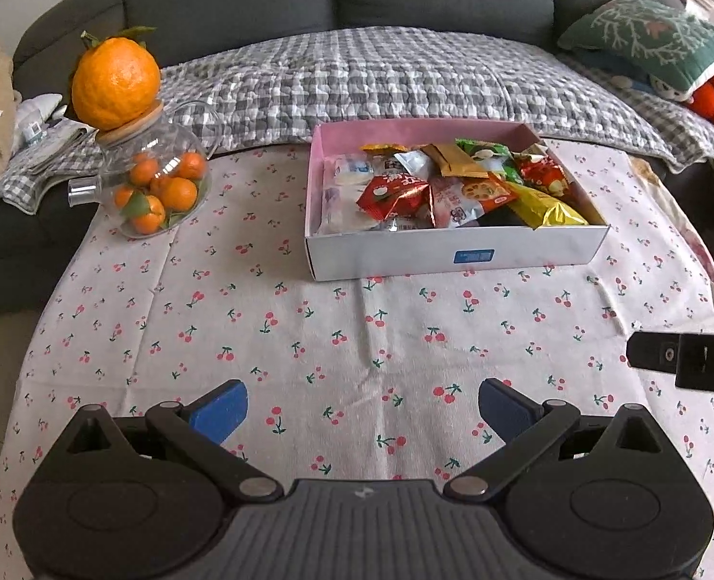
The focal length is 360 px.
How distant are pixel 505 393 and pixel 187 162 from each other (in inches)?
14.65

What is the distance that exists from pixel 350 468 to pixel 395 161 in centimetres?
26.0

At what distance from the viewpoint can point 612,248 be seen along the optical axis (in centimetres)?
28.1

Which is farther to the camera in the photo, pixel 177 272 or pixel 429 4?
pixel 429 4

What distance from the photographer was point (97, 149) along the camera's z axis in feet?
1.33

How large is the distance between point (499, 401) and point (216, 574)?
0.342ft

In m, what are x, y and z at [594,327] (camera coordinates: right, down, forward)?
(0.183, 0.028, 0.232)

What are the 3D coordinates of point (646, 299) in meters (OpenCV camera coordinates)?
(0.259, 0.007, 0.243)

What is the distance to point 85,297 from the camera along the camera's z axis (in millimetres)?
294

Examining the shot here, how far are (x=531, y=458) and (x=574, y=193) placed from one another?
11.81 inches

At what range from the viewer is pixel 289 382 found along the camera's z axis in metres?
0.23

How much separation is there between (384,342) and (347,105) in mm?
299

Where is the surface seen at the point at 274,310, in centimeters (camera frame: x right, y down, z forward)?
(-6.3, 1.5, 26.7)

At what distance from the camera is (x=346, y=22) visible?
0.68 metres

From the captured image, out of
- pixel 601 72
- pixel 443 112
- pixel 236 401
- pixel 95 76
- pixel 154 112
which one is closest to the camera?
pixel 236 401

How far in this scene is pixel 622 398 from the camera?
7.57 inches

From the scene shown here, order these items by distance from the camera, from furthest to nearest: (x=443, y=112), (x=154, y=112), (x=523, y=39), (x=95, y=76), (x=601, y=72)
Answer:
(x=523, y=39) → (x=601, y=72) → (x=443, y=112) → (x=154, y=112) → (x=95, y=76)

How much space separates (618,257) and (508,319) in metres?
0.15

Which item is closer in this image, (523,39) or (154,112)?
(154,112)

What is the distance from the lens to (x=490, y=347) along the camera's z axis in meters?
0.23

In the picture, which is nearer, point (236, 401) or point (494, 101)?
point (236, 401)

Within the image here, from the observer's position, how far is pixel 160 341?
0.26 m

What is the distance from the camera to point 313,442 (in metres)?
0.20
